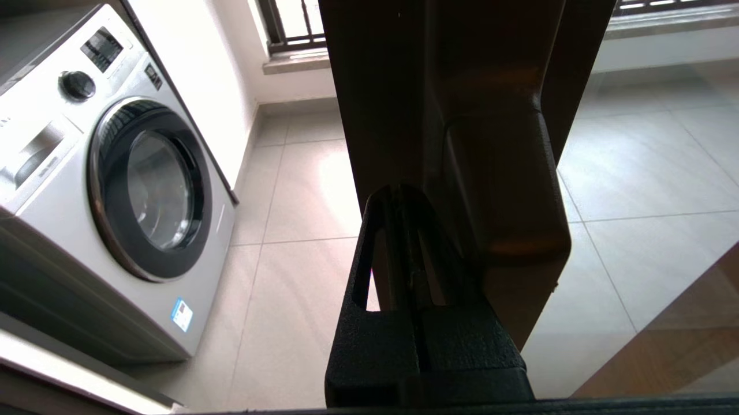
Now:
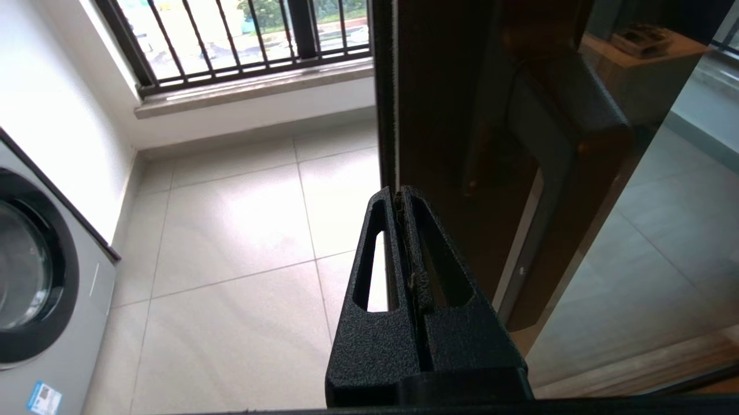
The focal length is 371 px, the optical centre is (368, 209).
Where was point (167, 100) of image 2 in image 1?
[292, 58]
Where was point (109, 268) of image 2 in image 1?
[231, 210]
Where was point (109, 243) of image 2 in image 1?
[232, 187]
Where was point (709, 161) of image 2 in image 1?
out of view
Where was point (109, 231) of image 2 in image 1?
[233, 177]
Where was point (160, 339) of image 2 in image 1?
[268, 281]
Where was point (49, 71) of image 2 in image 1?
[202, 24]
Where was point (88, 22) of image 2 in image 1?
out of view
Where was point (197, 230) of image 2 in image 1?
[306, 186]
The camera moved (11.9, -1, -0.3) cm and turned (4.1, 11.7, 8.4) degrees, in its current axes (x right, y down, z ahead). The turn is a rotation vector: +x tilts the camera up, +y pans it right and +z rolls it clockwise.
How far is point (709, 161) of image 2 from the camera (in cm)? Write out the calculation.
Same point in image 1: out of view, so can't triangulate
Depth ~ 164.3 cm
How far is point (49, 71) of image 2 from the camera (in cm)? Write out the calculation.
Same point in image 1: (202, 24)
Lens distortion: small
Corrected for the turn = (202, 24) rotated by (-4.1, -11.7, -8.4) degrees = (81, 69)
Parallax in x = 81 - 49 = 32 px
Pixels from centre = 81 - 368 = -287 px
Depth = (focal length * move right - pixels from centre * move ahead) / parallax = (371 * 11.9 - (-287) * (-0.3)) / 32 = (4414.9 - 86.1) / 32 = 4328.8 / 32 = 135.3 cm
